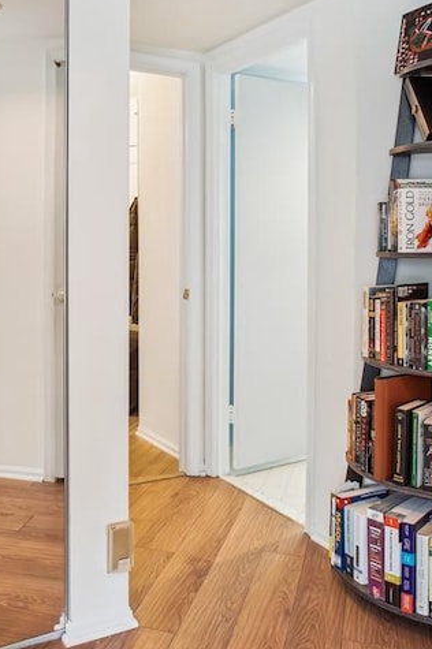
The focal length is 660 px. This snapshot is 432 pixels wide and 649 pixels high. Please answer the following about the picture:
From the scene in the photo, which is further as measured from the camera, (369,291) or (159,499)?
(159,499)

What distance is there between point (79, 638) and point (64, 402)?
744 millimetres

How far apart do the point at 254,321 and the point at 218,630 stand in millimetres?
1708

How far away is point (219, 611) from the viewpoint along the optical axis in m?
2.41

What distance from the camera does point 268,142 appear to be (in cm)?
359

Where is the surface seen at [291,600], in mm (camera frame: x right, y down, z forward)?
(261, 974, 2509)

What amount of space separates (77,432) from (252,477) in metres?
1.78

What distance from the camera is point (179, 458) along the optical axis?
382 centimetres

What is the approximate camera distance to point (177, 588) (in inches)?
101

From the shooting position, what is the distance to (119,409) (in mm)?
2198

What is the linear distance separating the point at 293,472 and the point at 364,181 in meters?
1.81

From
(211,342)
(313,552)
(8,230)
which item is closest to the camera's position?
(8,230)

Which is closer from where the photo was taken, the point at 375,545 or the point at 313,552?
the point at 375,545

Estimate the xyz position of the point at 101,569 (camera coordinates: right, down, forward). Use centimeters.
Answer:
(-37, 78, 219)

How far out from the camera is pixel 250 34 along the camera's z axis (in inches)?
124

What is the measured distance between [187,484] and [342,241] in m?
1.60

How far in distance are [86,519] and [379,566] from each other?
1007 millimetres

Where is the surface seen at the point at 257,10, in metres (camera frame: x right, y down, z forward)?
(0.19, -1.42, 2.87)

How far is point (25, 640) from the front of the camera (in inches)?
82.9

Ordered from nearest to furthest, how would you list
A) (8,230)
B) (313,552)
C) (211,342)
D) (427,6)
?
(8,230), (427,6), (313,552), (211,342)

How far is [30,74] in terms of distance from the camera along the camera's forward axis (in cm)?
192

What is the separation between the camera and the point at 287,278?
376cm
